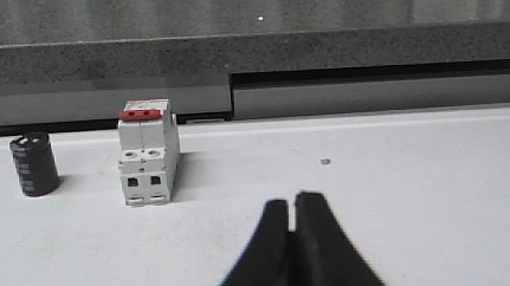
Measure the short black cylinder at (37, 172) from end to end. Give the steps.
Physical size ≈ 5.2 cm
Edges: (27, 134), (44, 194)
Apparent size = √((44 - 27)² + (194 - 134)²) = 62 px
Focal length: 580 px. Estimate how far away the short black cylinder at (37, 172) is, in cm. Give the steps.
Depth = focal length × physical size / apparent size = 580 × 5.2 / 62 = 48.6 cm
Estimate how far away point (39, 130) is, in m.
0.587
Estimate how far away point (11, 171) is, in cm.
52.2
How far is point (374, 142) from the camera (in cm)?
54.4
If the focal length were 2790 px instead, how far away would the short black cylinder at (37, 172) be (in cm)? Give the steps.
Depth = focal length × physical size / apparent size = 2790 × 5.2 / 62 = 234.0 cm
